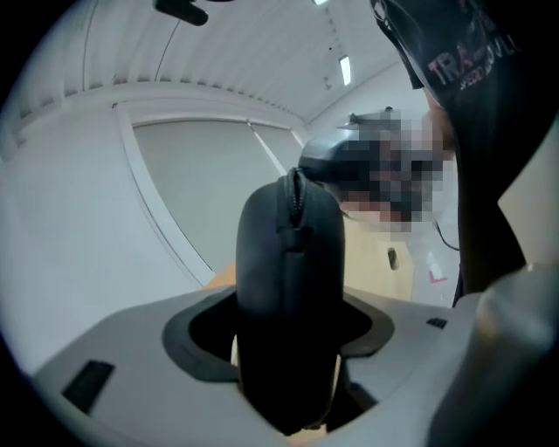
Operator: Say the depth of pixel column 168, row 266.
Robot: roughly 0.526 metres
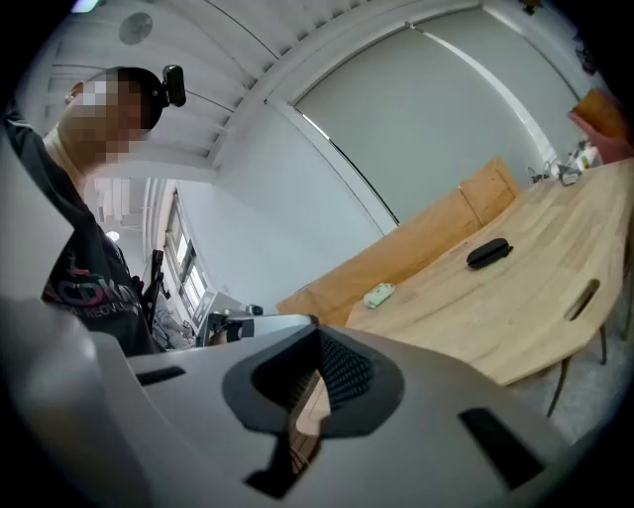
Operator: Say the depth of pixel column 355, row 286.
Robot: roughly 0.931 metres
